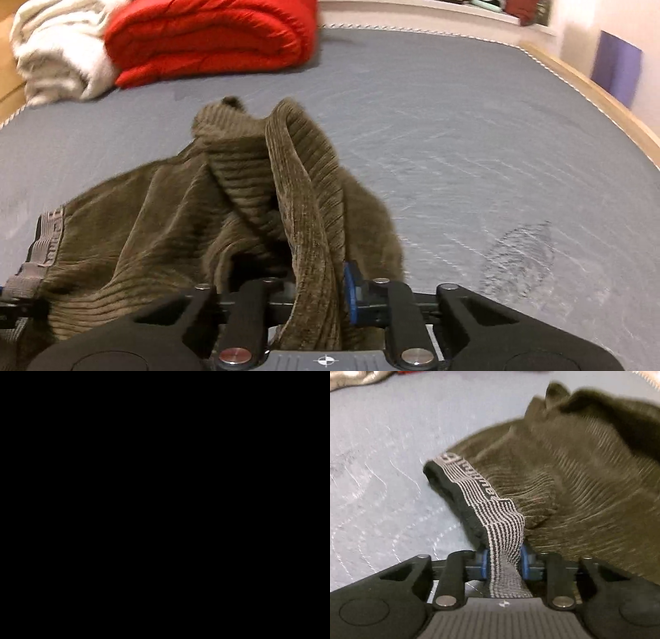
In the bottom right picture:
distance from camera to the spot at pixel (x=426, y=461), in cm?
32.0 cm

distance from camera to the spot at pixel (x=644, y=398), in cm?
64.6 cm

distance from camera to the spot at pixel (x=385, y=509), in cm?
26.0 cm

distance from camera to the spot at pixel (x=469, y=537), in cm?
24.3 cm

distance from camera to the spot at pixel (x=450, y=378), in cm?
57.0 cm

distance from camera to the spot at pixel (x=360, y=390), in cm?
56.7 cm

